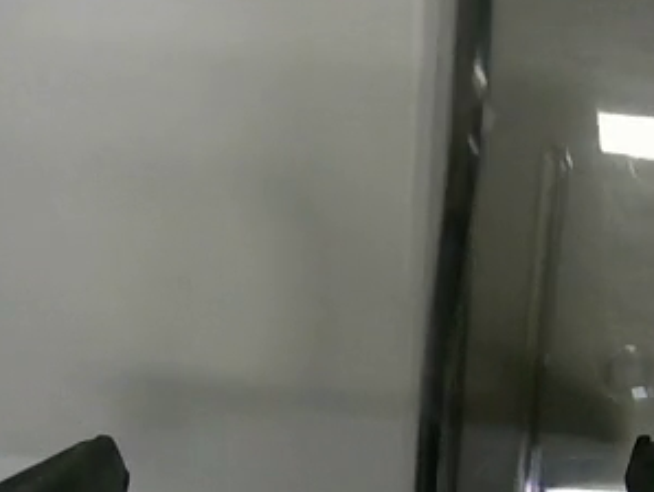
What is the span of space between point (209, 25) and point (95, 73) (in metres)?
0.02

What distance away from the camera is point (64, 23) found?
0.14m

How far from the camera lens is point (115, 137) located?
0.463 feet

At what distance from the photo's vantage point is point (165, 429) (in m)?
0.15

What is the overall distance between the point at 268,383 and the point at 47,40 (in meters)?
0.06

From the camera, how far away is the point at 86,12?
137 mm

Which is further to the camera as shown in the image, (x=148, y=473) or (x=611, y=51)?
(x=148, y=473)

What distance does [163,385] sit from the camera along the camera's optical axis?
0.497 feet

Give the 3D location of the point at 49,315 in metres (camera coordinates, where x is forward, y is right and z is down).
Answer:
(0.149, -0.046, 0.012)

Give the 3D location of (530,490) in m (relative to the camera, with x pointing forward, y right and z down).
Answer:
(0.154, 0.038, 0.046)

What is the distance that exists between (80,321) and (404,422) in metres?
0.06

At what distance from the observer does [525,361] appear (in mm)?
148

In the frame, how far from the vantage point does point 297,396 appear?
0.496 ft

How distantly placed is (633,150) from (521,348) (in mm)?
38

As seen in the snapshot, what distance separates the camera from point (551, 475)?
15.3 centimetres

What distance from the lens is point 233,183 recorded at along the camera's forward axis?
0.14 meters

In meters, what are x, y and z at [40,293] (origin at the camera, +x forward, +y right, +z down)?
(0.148, -0.047, 0.008)

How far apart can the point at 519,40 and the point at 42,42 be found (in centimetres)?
7.2

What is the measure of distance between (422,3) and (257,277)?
1.99 inches
